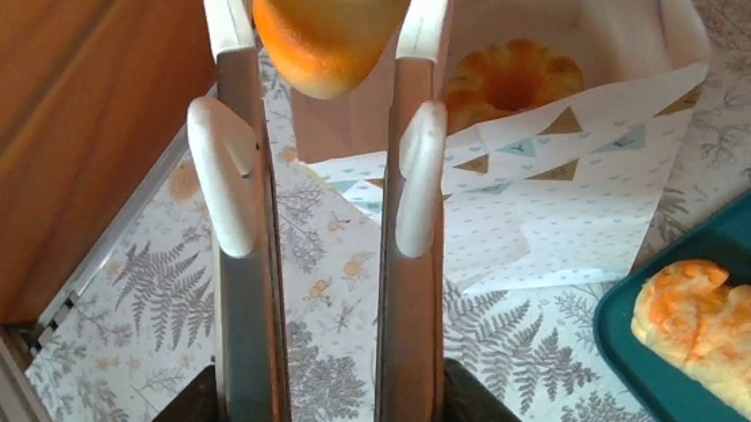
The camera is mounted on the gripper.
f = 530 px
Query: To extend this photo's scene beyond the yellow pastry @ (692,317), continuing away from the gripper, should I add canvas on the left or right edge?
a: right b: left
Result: a: right
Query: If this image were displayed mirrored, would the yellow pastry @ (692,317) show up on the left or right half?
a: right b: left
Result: b: left
